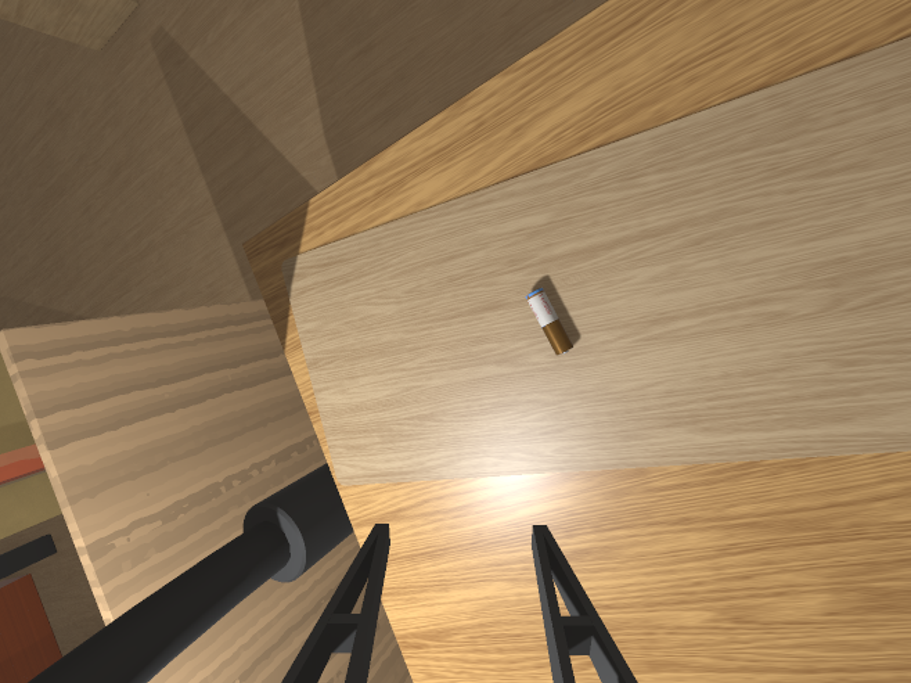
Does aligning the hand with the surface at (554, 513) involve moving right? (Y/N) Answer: Y.
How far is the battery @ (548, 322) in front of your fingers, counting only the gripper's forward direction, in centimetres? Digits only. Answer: 24.7
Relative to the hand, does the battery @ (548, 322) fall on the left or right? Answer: right
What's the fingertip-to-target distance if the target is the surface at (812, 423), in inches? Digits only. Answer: 11.6
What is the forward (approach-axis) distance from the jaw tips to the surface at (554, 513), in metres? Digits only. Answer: 0.227
